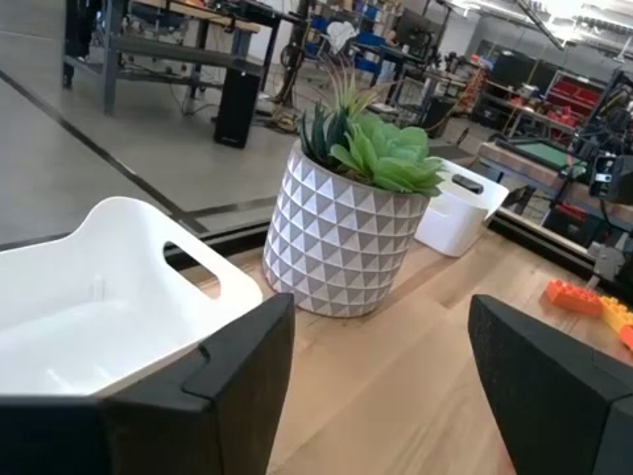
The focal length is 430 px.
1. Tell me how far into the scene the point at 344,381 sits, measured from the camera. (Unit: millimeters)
Maybe 314 mm.
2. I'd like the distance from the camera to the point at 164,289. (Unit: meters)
Maybe 0.300 m.
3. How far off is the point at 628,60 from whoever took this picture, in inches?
The depth is 159.9 in.
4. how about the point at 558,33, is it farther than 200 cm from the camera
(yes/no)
yes
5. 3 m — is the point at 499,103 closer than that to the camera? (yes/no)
no
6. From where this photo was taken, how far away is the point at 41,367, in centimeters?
It's 25.8 cm away.
